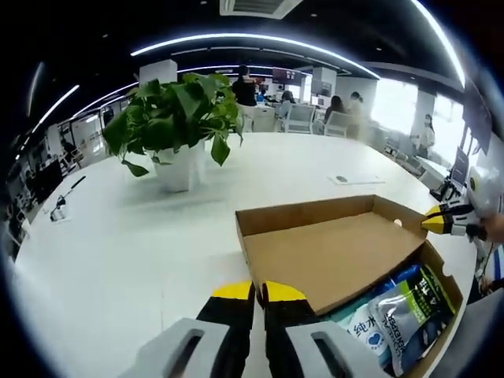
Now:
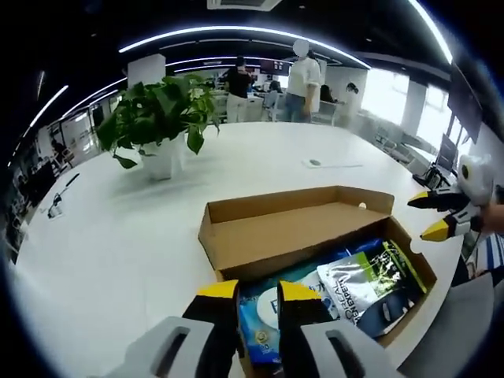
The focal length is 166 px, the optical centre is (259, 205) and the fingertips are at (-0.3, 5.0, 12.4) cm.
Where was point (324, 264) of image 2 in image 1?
[373, 299]
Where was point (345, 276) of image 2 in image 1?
[392, 309]
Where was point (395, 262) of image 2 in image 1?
[431, 287]
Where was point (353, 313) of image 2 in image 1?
[399, 344]
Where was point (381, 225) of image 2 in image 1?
[418, 250]
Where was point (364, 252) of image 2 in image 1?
[406, 280]
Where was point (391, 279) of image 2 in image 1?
[429, 304]
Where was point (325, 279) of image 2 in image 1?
[375, 314]
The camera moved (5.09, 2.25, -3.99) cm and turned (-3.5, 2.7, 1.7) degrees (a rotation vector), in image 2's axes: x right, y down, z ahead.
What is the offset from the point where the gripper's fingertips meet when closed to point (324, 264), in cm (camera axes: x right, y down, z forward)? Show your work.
Match in image 1: (373, 299)
Lens distortion: too large to triangulate
Depth ≈ 19.9 cm
Right of the camera ≈ 8.5 cm
Down from the camera ≈ 7.9 cm
Offset = (right, down, depth) − fingertips = (8.5, 7.9, 19.9) − (-0.3, 5.0, 12.4) = (8.8, 2.9, 7.5) cm
If I closed now, would that point be between the fingertips? no
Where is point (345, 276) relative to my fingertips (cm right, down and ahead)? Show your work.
Match in image 1: (392, 309)
Lens distortion: too large to triangulate
Depth ≈ 17.9 cm
Right of the camera ≈ 11.0 cm
Down from the camera ≈ 9.1 cm
Offset = (right, down, depth) − fingertips = (11.0, 9.1, 17.9) − (-0.3, 5.0, 12.4) = (11.3, 4.1, 5.5) cm
If I closed now, would that point be between the fingertips? no
